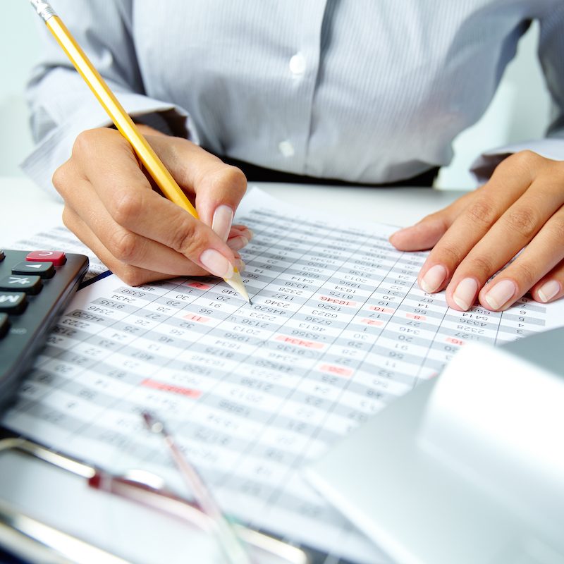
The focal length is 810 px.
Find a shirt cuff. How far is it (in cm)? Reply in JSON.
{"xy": [99, 119], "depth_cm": 42.5}
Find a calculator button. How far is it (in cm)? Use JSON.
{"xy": [34, 268], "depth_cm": 31.2}
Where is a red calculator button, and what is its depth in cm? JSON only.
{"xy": [47, 256], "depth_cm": 32.2}
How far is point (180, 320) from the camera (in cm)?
30.7
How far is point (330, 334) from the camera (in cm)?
30.0
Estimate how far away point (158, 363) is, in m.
0.280
